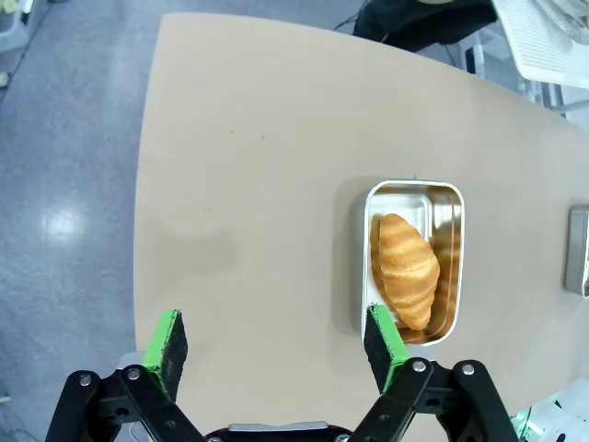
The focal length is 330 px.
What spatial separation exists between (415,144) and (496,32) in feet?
5.293

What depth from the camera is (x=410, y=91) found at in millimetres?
381

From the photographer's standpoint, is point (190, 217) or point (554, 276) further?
point (554, 276)

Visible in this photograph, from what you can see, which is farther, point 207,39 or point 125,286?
point 125,286

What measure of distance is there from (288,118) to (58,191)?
1.106 metres

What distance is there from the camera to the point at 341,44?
0.357 m

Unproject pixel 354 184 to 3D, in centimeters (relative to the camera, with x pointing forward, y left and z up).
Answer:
(37.4, -6.8, 4.7)

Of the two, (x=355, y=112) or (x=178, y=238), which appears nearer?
(x=178, y=238)

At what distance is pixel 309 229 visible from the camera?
0.366 meters

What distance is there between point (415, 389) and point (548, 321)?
61.4 centimetres

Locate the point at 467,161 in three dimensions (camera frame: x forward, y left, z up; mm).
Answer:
(408, -236, 87)

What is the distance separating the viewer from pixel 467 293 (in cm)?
42.5

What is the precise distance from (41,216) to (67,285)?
0.283m

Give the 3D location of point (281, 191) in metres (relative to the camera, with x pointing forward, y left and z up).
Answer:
(0.355, 0.014, 0.037)

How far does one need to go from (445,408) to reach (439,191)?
1.052ft

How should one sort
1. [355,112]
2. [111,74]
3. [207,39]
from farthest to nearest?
[111,74]
[355,112]
[207,39]

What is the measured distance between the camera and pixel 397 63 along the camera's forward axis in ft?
1.229

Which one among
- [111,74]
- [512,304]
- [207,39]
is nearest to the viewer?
[207,39]

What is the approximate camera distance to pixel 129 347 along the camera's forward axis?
112.1cm

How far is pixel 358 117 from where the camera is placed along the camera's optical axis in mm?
369

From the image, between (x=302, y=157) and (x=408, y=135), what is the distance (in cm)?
13.9

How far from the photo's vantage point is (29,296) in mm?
1016

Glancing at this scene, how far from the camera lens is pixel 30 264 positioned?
3.329 ft
